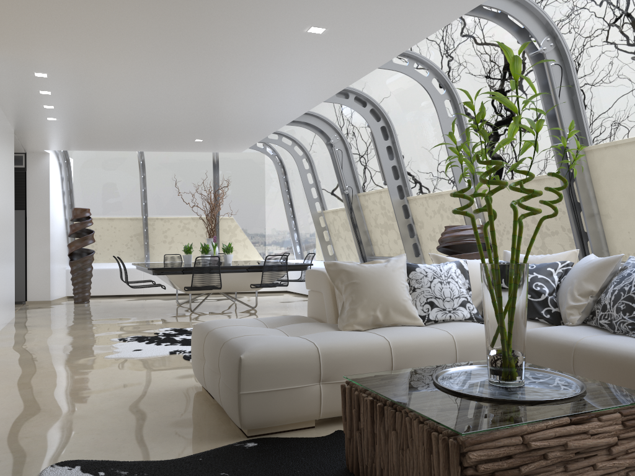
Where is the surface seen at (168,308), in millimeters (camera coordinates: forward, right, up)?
(9446, -2551, -1209)

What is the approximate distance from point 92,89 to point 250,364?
191 inches

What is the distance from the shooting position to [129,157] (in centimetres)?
1162

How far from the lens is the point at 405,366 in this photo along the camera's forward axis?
3253 mm

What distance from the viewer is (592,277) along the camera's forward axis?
11.7 ft

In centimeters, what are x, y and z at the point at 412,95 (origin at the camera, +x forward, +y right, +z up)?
(719, 124, 187)

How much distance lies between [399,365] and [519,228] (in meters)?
1.29

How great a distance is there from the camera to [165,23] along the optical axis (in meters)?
4.58

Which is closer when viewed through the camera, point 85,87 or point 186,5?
point 186,5

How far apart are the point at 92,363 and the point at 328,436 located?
2.90 m

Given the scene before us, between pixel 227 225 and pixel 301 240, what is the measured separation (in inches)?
66.9

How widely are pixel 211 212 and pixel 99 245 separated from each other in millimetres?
3743

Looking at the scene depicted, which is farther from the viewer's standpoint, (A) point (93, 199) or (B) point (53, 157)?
(A) point (93, 199)

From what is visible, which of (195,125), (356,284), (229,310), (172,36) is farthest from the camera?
(229,310)

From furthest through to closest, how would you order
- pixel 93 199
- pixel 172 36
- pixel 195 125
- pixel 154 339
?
pixel 93 199 > pixel 195 125 > pixel 154 339 > pixel 172 36

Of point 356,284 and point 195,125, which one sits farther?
point 195,125

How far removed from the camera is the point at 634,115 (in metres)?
4.69

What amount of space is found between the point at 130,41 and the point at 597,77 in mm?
4192

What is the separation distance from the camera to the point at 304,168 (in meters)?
10.8

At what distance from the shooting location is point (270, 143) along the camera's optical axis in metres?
11.5

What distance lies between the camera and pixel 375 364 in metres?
3.17

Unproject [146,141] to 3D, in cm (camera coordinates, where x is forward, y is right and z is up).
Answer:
(955, -297, 169)

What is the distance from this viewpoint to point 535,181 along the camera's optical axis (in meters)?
5.79
